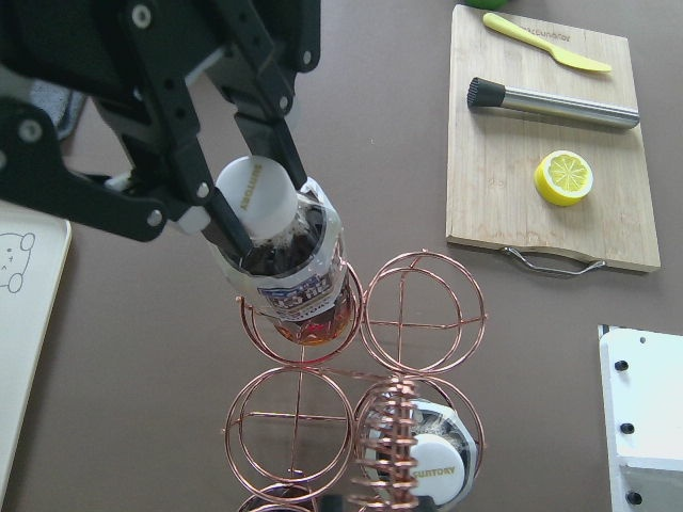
In three-dimensional space, how far apart are point x=607, y=356 and point x=219, y=394? Reply in plain English. -> The Euclidean distance from point x=607, y=356 to point x=219, y=394 measures 0.381 m.
From the camera's viewpoint, is point x=31, y=191 closer in than point x=219, y=394? Write 1 for yes and 0 for no. -> 1
Find how much deeper point x=607, y=356 is than point x=220, y=186 in this image. Reply in plain English. -> Depth-wise, point x=607, y=356 exceeds point x=220, y=186 by 0.291 m.
What depth would a depth sensor at the camera report for point x=60, y=62? Reply in plain English. -> The distance from the camera to point x=60, y=62 is 0.126 m.
Tell me which of point x=217, y=235 and point x=487, y=397 is more distant from the lens. Reply in plain English. -> For point x=217, y=235 versus point x=487, y=397, the deeper object is point x=487, y=397.
Measure how far point x=220, y=186 and point x=217, y=235 are from each other. Reply in plain English. -> A straight line from point x=220, y=186 to point x=217, y=235 would be 0.022 m long.
